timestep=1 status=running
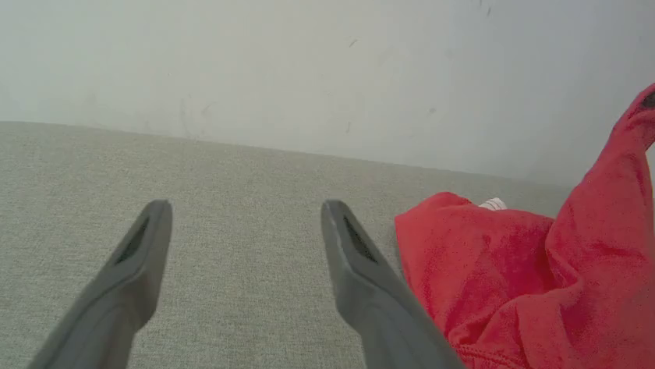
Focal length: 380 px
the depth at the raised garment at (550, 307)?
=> About 23.1 centimetres.
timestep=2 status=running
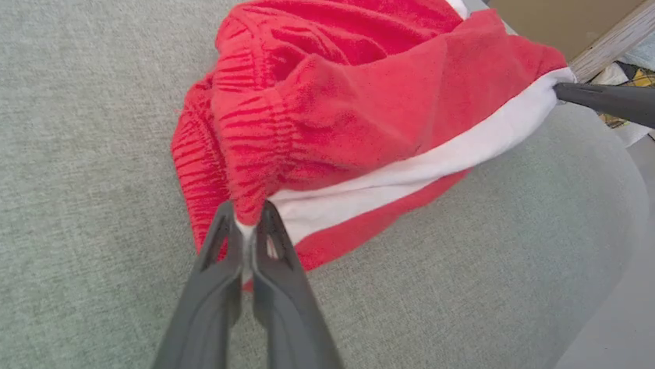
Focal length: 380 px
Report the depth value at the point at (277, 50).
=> Looks like 13.0 centimetres.
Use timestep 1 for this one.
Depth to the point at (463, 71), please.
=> I'd say 61.7 centimetres.
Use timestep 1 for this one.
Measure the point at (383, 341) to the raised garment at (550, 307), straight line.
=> Somewhere around 19.8 centimetres.
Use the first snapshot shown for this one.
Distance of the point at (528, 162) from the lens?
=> It's 72.3 centimetres away.
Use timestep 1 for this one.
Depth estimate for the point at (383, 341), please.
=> Approximately 7.2 centimetres.
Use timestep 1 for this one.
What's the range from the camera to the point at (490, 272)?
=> 26.2 centimetres from the camera.
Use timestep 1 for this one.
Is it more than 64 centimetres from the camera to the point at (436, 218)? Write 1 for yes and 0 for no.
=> 0
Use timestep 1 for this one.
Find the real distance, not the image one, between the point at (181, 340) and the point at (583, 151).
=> Roughly 75.2 centimetres.
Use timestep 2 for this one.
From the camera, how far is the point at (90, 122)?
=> About 13.7 centimetres.
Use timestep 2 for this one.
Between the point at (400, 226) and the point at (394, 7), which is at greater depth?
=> The point at (394, 7) is farther.
